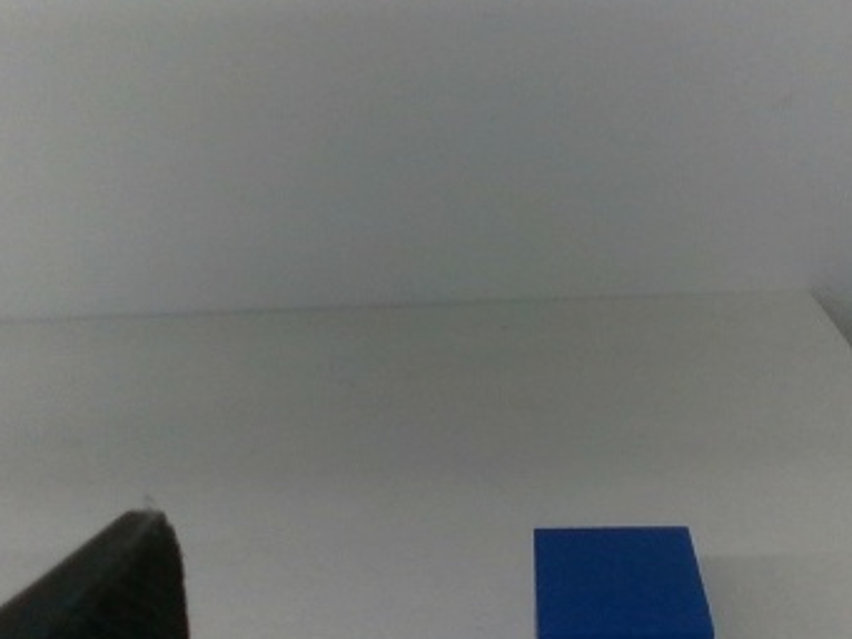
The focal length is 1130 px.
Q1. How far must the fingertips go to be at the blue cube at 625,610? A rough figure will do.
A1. 22 centimeters

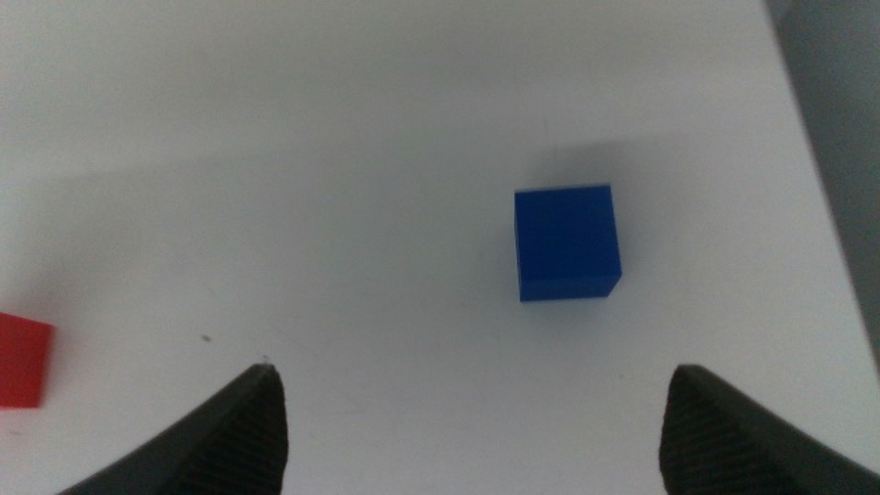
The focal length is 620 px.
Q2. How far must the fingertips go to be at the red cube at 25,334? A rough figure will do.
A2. 35 centimeters

